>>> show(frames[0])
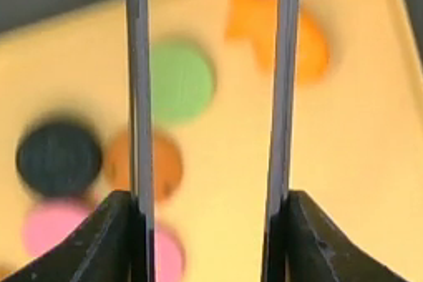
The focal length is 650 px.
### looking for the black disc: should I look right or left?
left

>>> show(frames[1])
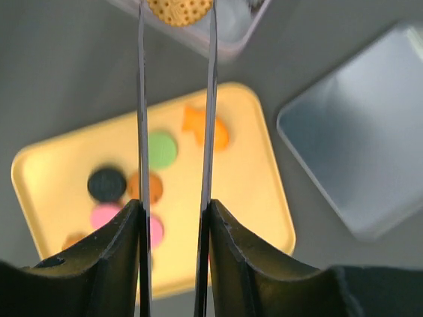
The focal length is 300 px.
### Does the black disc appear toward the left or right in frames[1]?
left

